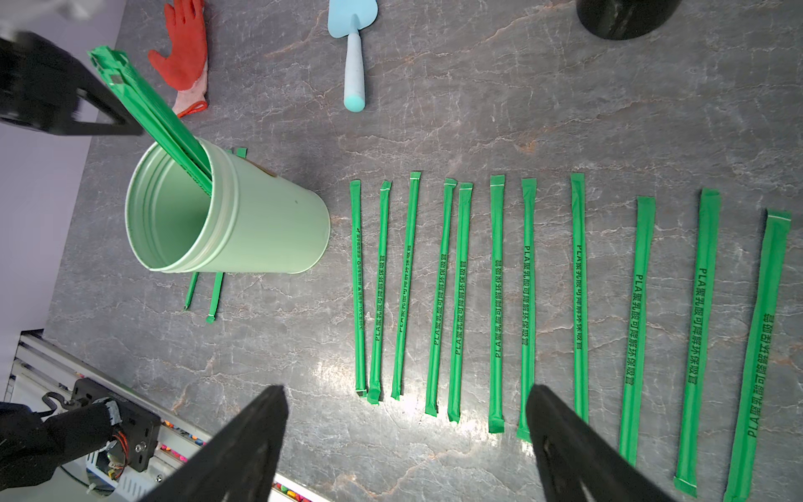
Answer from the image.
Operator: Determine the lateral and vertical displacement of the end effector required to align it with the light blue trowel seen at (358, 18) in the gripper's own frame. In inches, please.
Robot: Left by 2.5 inches, up by 6.7 inches
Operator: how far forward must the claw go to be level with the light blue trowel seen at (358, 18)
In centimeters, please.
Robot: 39.1 centimeters
